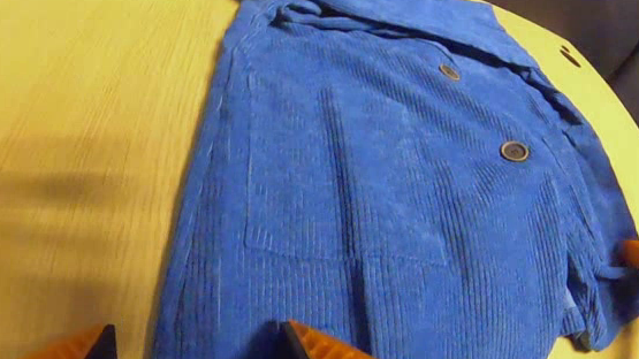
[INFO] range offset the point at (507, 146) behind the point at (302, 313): 10.3 centimetres
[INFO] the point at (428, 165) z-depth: 22.6 centimetres
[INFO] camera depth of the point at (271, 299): 14.9 centimetres
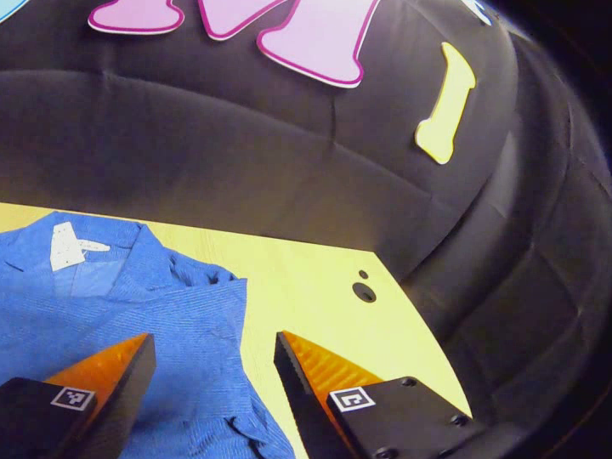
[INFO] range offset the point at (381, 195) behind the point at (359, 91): 16.1 centimetres
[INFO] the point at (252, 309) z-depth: 33.6 centimetres
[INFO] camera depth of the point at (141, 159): 30.5 centimetres
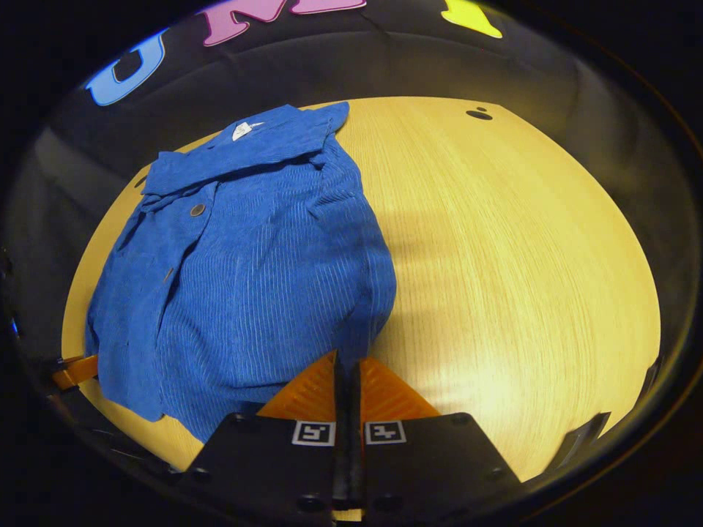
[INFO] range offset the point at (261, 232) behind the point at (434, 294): 4.0 centimetres
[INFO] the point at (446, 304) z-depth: 14.5 centimetres
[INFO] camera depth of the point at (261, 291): 15.9 centimetres
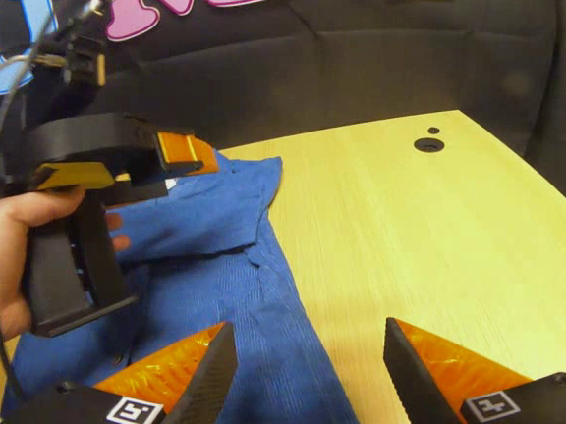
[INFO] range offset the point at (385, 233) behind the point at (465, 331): 12.4 centimetres
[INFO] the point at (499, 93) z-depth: 54.0 centimetres
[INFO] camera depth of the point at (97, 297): 15.0 centimetres
